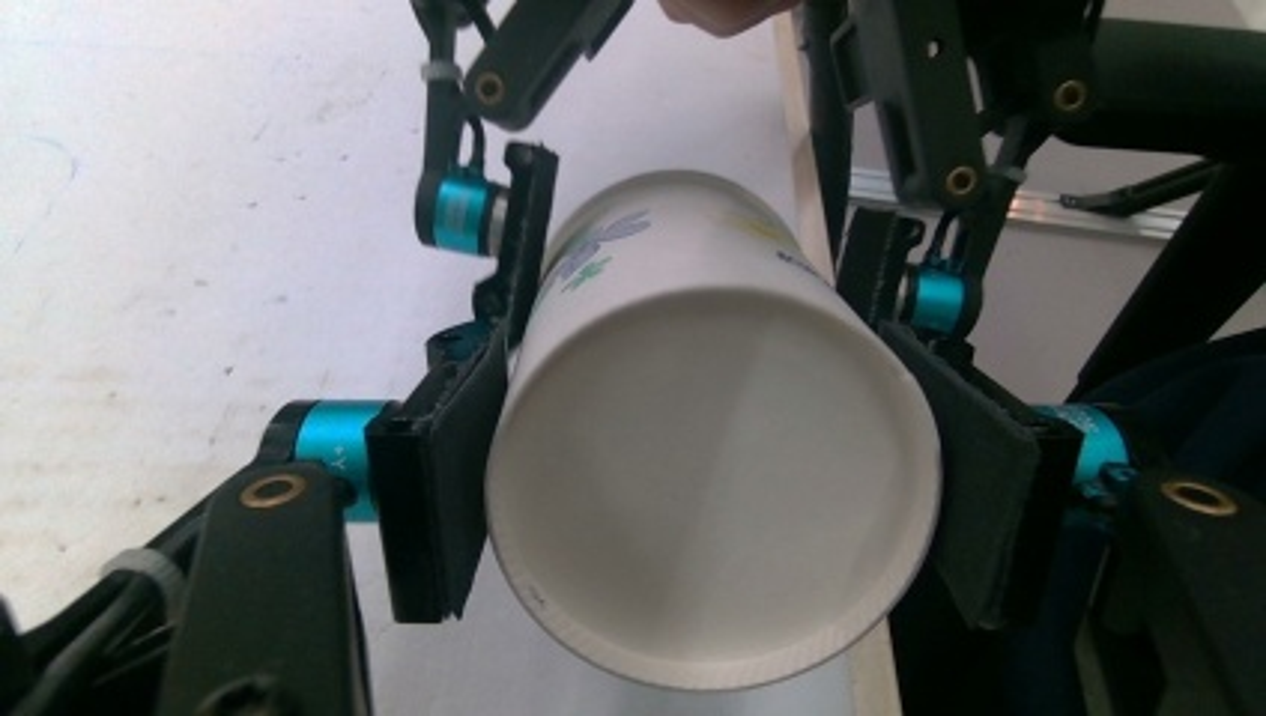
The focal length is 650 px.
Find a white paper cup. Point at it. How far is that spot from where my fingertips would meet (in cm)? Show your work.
Where the fingertips would meet: at (688, 400), depth ≈ 11.4 cm
White paper cup: at (715, 463), depth ≈ 7.7 cm
Ahead = object depth − fingertip depth = 7.7 − 11.4 = -3.7 cm
Right of the fingertips ≈ 0.0 cm
Down from the fingertips ≈ 0.5 cm
Total distance = √(ahead² + right² + down²) = √((-3.7)² + 0.0² + 0.5²) = 3.7 cm
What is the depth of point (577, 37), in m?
0.114
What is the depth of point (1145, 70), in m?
0.278
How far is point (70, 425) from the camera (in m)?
0.204
